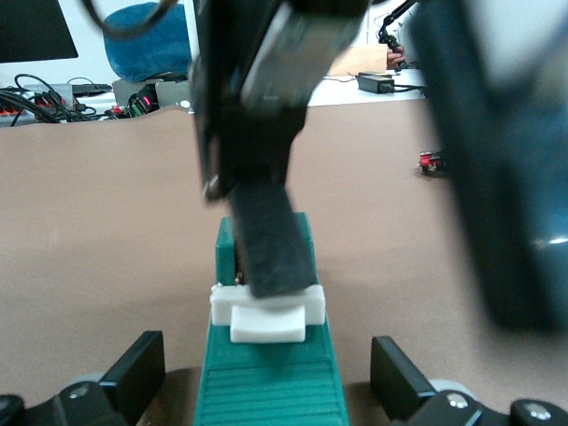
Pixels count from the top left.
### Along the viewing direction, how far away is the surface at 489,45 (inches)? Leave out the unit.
3.8

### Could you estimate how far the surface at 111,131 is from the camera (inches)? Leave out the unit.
22.3

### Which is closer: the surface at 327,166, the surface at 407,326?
surface at 407,326

